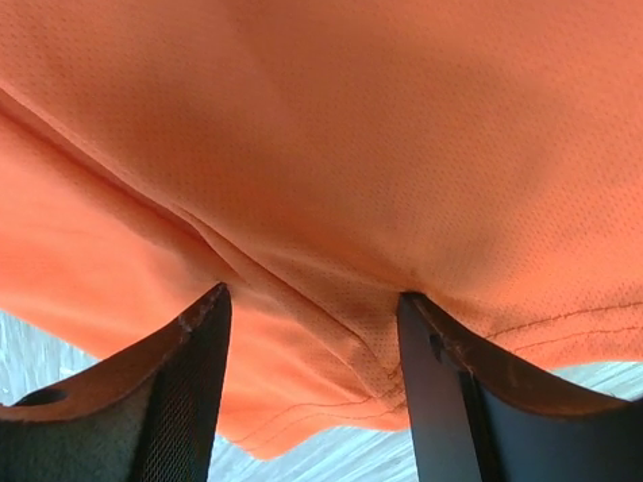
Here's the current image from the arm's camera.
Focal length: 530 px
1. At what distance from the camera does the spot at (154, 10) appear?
It's about 9.9 centimetres away.
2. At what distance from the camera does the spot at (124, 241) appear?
It's about 14.6 centimetres away.
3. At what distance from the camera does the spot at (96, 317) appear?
It's about 17.8 centimetres away.
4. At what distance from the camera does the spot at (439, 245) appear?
It's about 13.0 centimetres away.
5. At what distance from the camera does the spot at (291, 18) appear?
It's about 9.5 centimetres away.
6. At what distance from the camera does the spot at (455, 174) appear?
It's about 11.4 centimetres away.
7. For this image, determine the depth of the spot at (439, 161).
The spot at (439, 161) sits about 11.3 centimetres away.
